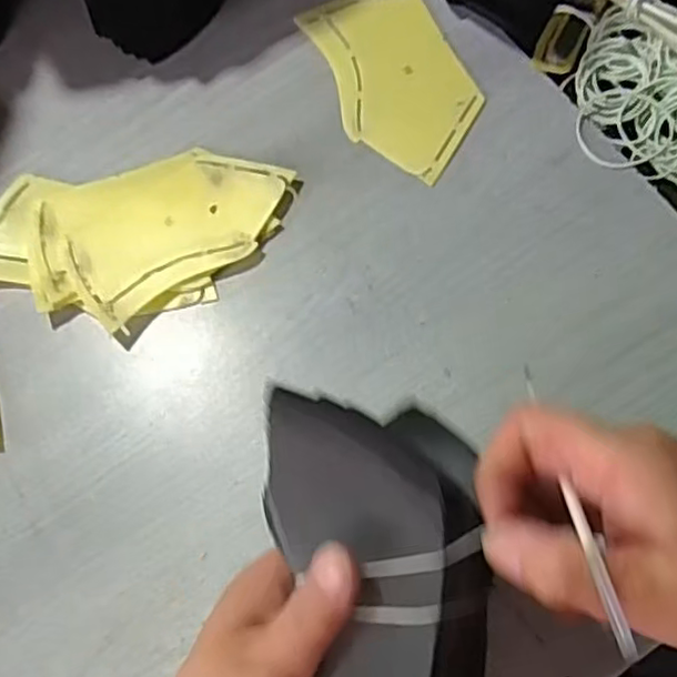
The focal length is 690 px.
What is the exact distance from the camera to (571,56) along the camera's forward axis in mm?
459

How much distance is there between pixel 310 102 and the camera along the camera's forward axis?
47.2 centimetres

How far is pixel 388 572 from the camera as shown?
22.9 centimetres

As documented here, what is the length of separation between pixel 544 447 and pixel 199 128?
0.334 m

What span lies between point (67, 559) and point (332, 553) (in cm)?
19.9

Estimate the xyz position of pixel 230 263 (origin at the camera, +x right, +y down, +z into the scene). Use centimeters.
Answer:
(-5.9, -3.6, 42.5)

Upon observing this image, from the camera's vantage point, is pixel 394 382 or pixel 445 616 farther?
pixel 394 382

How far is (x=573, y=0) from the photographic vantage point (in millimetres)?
478

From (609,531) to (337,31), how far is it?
0.384 m

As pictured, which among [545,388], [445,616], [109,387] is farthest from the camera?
[109,387]

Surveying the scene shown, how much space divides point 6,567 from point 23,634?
0.037 metres

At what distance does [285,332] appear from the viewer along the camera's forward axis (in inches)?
15.88

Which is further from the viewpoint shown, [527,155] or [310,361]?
[527,155]

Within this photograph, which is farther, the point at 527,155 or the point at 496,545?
the point at 527,155

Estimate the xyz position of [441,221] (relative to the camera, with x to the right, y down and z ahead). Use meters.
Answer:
(0.062, -0.062, 0.420)

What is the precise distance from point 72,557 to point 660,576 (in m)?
0.294

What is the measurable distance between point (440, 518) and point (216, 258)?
25.0cm

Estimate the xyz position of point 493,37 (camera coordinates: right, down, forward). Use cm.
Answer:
(10.0, -17.8, 47.5)

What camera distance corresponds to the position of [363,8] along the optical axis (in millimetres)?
501

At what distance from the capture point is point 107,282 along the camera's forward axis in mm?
427

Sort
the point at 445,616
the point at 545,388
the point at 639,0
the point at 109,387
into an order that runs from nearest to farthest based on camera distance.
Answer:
the point at 445,616 < the point at 545,388 < the point at 109,387 < the point at 639,0

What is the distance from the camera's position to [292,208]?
43.9 cm

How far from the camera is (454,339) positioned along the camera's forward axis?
1.263ft
